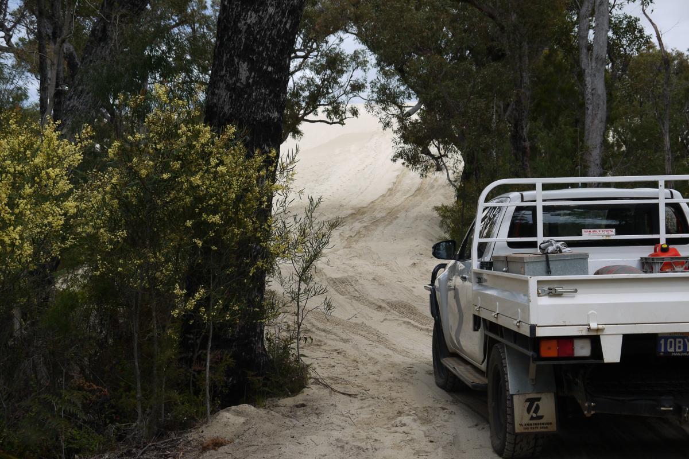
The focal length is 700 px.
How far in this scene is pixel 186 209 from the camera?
551cm

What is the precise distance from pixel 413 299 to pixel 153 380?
31.9 ft

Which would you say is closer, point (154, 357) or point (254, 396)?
point (154, 357)

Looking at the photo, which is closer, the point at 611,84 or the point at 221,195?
the point at 221,195

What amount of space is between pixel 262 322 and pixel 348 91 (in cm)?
2367

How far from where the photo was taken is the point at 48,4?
11.7 meters

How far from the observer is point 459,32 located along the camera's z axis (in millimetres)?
23266

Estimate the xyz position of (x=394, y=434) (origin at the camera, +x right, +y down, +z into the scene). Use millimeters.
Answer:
(411, 1693, 5781)

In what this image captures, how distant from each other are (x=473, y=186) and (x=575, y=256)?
16.2m

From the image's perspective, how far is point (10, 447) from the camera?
5383 millimetres

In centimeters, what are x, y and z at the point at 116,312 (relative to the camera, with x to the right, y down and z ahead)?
(-196, 72, 601)

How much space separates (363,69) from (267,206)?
76.9 ft

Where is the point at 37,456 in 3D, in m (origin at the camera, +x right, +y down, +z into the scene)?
(-2.42, 1.80, 5.52)

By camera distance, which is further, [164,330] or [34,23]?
[34,23]

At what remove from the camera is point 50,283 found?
19.1 feet

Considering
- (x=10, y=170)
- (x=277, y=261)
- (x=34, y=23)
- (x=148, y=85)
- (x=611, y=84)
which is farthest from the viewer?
(x=611, y=84)

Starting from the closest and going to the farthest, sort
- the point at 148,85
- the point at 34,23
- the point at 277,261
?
the point at 277,261 → the point at 148,85 → the point at 34,23

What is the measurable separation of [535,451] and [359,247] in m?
17.5

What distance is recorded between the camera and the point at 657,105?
25391mm

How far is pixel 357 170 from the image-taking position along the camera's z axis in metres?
43.0

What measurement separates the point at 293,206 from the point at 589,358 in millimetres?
28368

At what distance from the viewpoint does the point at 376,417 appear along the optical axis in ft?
20.6

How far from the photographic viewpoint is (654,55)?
33.2 meters
